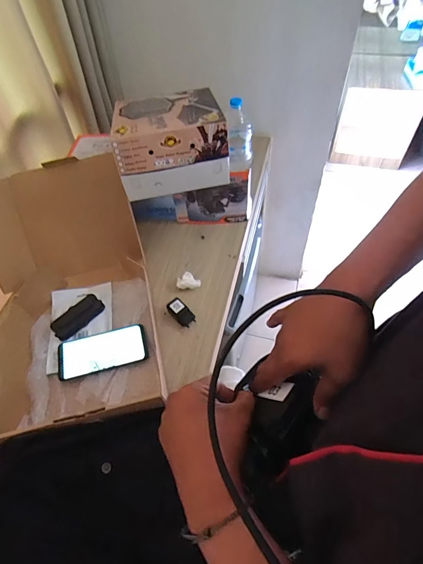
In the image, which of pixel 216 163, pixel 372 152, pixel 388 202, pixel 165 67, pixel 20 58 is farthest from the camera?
pixel 388 202

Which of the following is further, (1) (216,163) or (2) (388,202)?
(2) (388,202)

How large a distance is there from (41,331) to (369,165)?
1.799 metres

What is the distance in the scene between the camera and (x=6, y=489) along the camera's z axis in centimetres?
51.1

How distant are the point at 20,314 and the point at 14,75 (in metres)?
0.527

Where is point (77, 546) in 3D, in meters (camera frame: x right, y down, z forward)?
(-0.180, 0.351, 0.480)

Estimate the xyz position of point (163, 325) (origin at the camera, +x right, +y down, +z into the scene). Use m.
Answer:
(-0.101, 0.087, 0.715)

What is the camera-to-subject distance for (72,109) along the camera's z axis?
34.35 inches

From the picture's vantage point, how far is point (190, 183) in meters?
0.670

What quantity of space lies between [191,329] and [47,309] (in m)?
0.317

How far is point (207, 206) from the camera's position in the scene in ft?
2.597

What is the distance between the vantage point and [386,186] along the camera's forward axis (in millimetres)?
1907

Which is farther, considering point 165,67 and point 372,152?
point 372,152

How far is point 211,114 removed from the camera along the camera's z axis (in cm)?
62.6

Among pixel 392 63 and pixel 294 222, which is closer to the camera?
pixel 294 222

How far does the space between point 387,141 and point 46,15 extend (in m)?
1.594

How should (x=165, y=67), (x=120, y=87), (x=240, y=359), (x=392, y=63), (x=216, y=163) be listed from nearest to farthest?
(x=216, y=163) < (x=165, y=67) < (x=120, y=87) < (x=240, y=359) < (x=392, y=63)

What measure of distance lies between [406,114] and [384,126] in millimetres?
100

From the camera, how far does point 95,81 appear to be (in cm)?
86.2

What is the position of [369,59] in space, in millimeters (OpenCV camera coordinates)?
(711, -1008, 1461)

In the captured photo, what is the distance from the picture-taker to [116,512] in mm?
513

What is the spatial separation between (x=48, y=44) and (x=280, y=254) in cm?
105.3

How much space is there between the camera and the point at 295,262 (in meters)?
1.463
